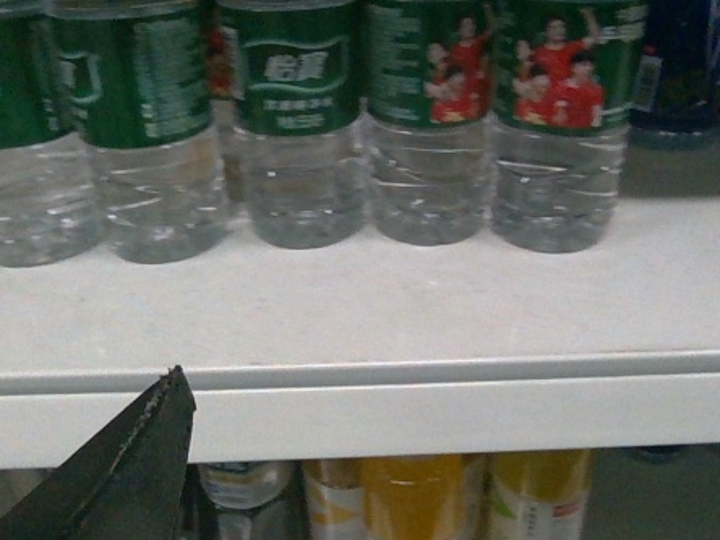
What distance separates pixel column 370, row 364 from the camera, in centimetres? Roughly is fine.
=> Around 25cm.
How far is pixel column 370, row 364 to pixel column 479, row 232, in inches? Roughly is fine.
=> Straight line: 5in.
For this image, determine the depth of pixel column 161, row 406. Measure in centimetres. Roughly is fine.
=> Looks like 9cm.
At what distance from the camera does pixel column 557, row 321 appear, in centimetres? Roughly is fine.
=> The depth is 27cm.
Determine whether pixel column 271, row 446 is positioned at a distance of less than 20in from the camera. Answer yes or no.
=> Yes
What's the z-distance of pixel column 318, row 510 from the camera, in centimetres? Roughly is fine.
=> Roughly 47cm.
